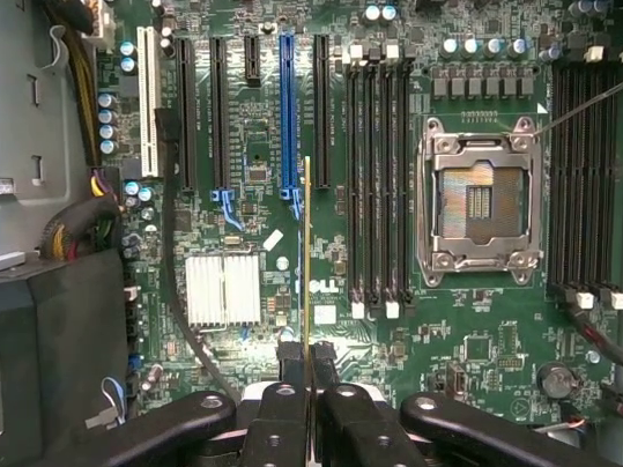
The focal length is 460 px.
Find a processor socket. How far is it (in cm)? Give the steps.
Position in the image: (477, 220)
Edges: (479, 133), (479, 271)
Span in the image = 271 - 133 = 138 px
True span ≈ 8.4 cm
Depth = focal length × true span / span in the image = 460 × 8.4 / 138 = 28.0 cm
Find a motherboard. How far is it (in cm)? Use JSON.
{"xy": [385, 204], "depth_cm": 27.7}
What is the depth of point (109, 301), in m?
0.238
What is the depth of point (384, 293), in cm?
27.9
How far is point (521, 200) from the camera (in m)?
0.276
